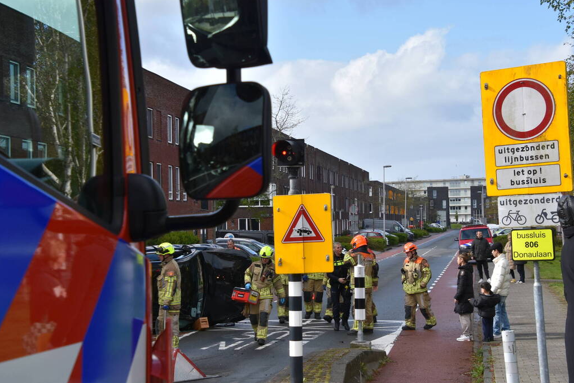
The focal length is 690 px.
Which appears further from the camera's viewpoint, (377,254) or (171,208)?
(377,254)

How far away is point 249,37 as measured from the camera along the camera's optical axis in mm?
1829

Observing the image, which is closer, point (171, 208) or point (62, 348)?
point (62, 348)

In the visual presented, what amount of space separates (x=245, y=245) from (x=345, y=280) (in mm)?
17349

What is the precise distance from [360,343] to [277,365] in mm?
1271

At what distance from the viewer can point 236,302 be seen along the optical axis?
13.9m

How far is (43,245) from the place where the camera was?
4.82ft

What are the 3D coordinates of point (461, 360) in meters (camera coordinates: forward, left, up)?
(10.21, -2.57, -2.49)

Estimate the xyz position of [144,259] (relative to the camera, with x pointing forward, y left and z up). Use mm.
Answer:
(2088, 429, -204)

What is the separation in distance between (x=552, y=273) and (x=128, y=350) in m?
29.7

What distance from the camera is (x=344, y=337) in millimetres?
12759

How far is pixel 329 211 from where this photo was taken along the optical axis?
837cm

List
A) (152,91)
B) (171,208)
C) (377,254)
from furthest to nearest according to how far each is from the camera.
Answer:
(377,254)
(152,91)
(171,208)

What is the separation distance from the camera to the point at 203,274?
13229 mm

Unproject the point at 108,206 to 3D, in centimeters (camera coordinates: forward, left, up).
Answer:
(185, 47, -4)

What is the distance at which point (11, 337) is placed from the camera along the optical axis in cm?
135

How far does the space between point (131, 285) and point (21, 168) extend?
49cm

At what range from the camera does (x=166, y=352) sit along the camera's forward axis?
2.23 meters

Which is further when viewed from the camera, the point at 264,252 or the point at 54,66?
the point at 264,252

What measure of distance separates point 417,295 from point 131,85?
11.9 meters

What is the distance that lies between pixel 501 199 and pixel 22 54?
511cm

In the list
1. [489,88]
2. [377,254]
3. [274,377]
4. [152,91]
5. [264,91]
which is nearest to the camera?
[264,91]

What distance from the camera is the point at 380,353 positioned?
32.3 feet
